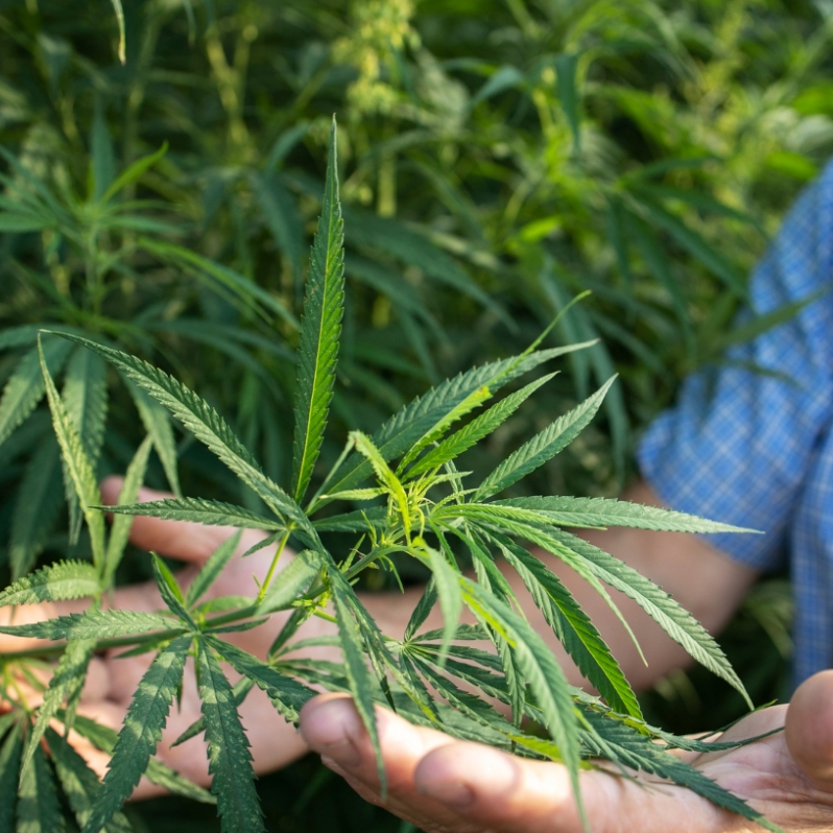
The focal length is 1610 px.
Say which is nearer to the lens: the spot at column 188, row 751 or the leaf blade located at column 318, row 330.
The leaf blade located at column 318, row 330 is in front.

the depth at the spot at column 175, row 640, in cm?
Roughly 54 cm from the viewpoint.

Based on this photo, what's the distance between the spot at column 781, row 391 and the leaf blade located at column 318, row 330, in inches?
Roughly 18 in.

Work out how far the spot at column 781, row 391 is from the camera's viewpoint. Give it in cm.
Around 92 cm.

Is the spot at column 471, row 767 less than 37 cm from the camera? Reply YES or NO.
NO.

